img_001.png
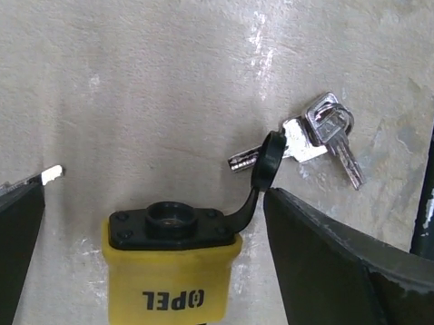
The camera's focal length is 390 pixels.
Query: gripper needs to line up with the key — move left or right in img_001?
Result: right
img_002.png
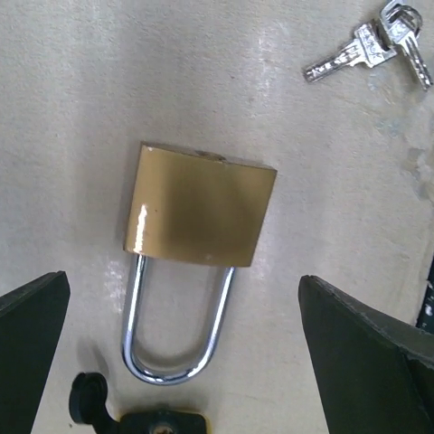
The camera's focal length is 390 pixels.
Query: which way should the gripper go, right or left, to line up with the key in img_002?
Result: right
